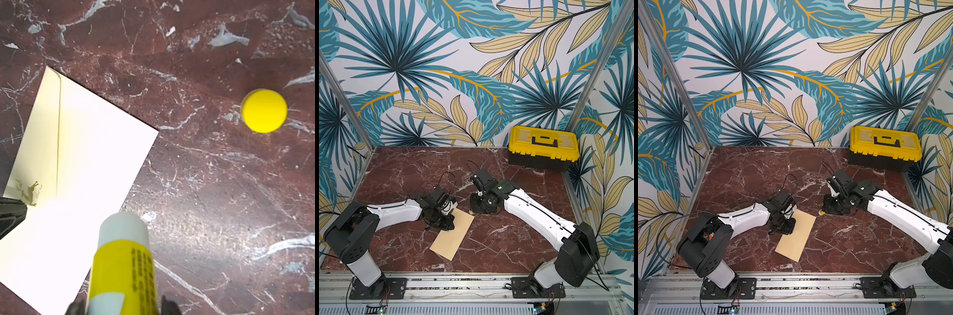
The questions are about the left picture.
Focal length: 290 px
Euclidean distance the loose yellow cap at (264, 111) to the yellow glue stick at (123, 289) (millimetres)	142
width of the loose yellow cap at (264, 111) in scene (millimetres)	28
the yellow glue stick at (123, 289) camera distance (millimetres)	93
